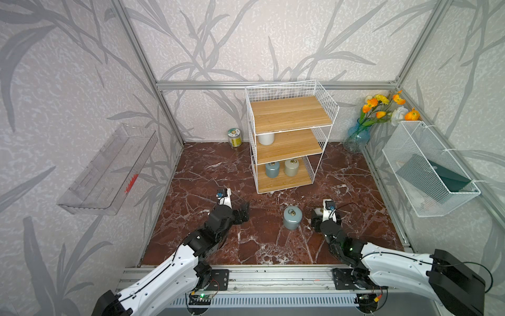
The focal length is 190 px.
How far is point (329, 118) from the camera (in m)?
0.741
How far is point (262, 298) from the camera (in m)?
0.716
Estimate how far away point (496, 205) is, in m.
0.551
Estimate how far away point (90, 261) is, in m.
0.631
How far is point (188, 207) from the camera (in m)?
0.951
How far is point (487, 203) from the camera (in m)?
0.572
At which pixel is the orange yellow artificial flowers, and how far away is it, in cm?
(377, 108), 105.1 cm
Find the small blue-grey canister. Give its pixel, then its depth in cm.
(272, 168), 99.9 cm
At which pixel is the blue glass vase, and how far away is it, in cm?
(357, 139), 112.8 cm
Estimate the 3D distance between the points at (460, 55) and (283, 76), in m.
0.660
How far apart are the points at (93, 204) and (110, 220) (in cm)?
10.7
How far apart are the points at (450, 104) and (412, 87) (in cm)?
22.5
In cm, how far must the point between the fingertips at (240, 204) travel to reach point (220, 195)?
14.9
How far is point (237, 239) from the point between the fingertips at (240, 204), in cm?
16.9
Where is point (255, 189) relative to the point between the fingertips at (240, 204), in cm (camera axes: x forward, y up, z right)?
18.1, 3.2, 5.4
